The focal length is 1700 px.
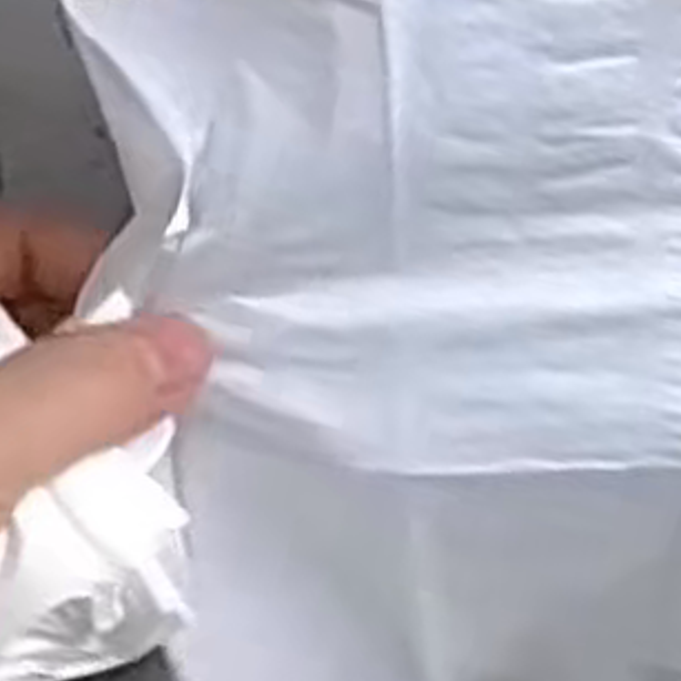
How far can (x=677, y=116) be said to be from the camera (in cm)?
33.4

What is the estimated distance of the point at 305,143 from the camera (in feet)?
1.074

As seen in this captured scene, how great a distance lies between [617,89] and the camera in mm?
329

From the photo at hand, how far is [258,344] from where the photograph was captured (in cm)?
35.9

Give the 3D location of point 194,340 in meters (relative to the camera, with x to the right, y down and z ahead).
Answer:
(-0.030, 0.000, 0.355)

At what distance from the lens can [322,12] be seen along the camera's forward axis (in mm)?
314

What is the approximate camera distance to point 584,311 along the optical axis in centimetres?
35.0

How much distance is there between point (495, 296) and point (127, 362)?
0.076 meters

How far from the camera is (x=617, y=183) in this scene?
0.341 m

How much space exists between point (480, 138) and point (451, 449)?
0.069 meters

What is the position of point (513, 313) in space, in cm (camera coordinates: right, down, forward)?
(3.6, -0.6, 35.0)

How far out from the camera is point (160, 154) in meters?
0.340

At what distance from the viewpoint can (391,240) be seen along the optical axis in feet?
1.125

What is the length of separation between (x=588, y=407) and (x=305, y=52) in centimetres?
9.7

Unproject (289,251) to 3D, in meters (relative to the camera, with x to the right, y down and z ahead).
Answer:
(-0.010, -0.018, 0.346)
